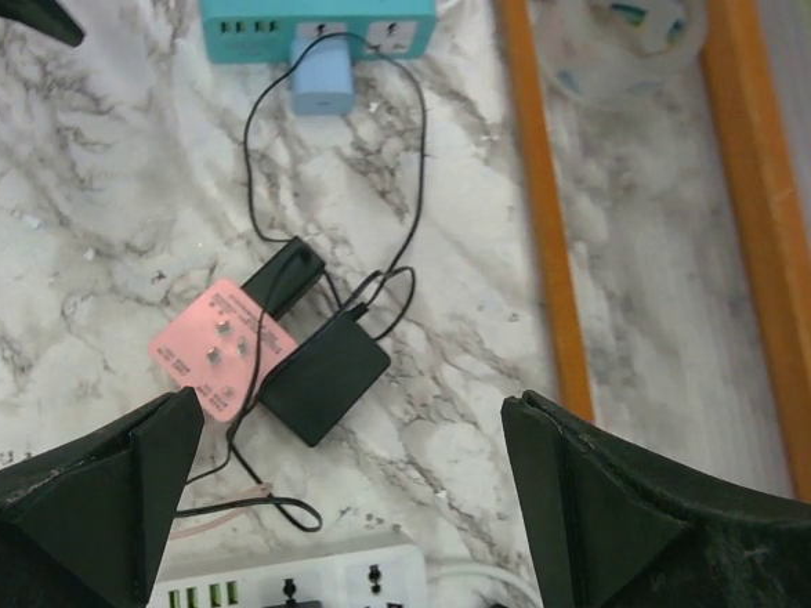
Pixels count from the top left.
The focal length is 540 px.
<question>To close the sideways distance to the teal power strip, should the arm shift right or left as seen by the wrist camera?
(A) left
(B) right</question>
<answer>A</answer>
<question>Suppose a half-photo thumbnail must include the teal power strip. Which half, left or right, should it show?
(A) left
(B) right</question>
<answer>A</answer>
